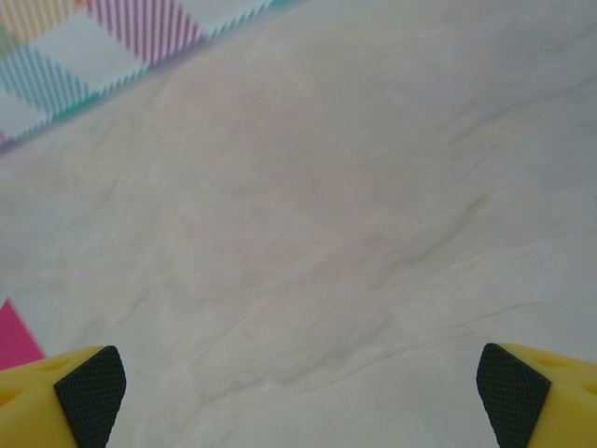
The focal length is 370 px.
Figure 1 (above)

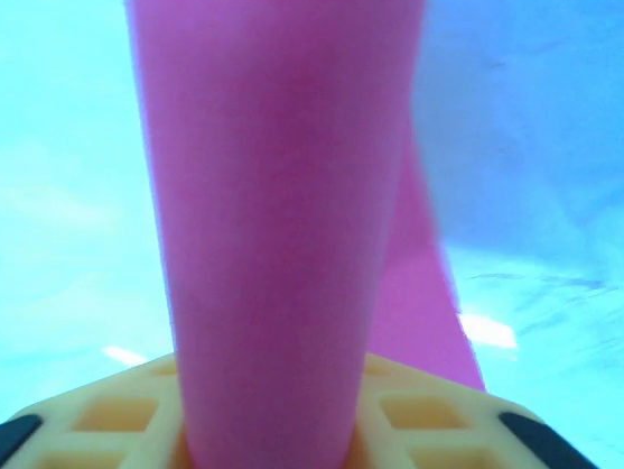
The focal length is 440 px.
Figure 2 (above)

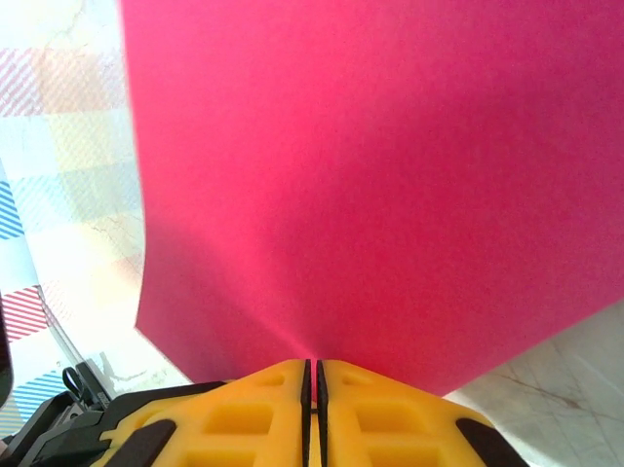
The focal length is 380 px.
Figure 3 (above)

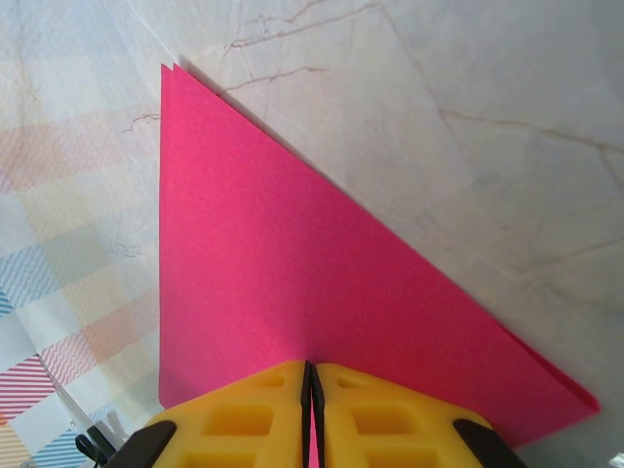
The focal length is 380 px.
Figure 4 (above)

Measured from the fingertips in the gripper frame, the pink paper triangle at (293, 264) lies 0.4 centimeters left, 3.2 centimeters up and 0.1 centimeters forward.
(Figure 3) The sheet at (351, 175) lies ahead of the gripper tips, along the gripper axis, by 2.2 centimeters.
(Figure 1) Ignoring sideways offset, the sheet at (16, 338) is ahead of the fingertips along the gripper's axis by 22.4 centimeters.
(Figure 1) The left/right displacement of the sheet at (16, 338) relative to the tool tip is 29.8 centimeters left.
